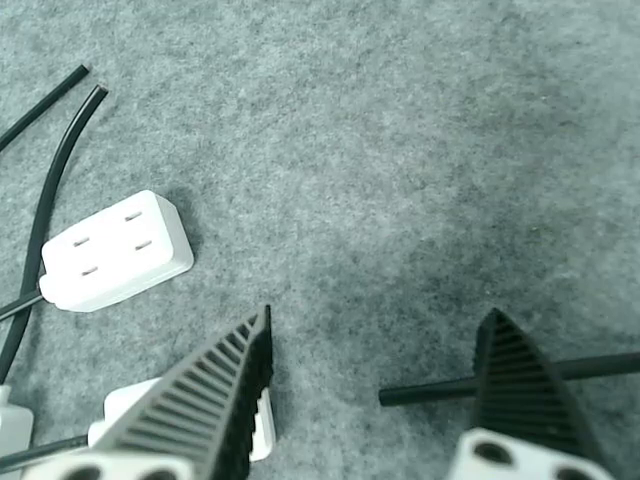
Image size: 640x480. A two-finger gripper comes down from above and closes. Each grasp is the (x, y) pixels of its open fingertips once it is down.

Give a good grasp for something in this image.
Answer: [[105, 205], [139, 323]]

